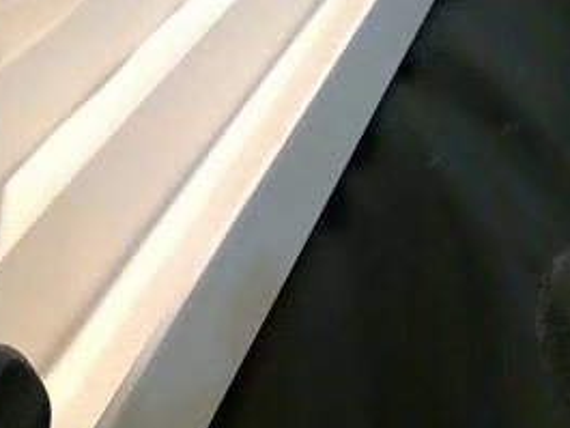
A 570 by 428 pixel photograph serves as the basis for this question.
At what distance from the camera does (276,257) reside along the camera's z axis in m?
0.21

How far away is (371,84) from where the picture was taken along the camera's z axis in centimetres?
28.0

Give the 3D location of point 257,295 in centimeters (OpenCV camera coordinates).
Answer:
(-0.7, 1.9, 20.5)

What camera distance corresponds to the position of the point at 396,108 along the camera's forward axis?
287 millimetres

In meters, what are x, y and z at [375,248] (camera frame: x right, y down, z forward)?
(0.023, 0.009, 0.232)

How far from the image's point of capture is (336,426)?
0.19m

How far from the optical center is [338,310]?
8.49 inches

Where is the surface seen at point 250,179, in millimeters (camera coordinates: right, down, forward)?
(-8, -8, 206)

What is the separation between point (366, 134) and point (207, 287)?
0.367ft

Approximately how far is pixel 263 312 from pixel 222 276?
0.03 metres

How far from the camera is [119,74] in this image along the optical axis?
35.6cm

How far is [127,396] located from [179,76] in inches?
4.71

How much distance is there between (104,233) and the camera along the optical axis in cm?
21.0

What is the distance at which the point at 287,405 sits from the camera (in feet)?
0.64

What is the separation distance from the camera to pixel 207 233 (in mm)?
190
